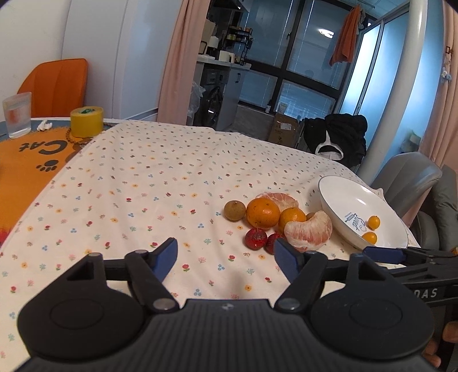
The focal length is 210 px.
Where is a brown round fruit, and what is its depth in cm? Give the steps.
Pixel: (235, 210)
Opposite edges: (223, 211), (245, 211)
Size in the image = 245 - 223 = 22 px
True size ≈ 2.8 cm
Depth = focal length · true size / size in the image = 210 · 2.8 / 22 = 26.7 cm
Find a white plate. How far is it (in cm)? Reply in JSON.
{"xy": [334, 197], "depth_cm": 36.7}
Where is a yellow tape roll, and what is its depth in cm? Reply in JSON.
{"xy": [86, 121], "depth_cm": 35.3}
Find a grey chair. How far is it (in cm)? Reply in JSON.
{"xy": [406, 177], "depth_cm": 88.2}
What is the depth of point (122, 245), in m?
0.19
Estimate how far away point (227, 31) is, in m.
2.19
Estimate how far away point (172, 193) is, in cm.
28.6
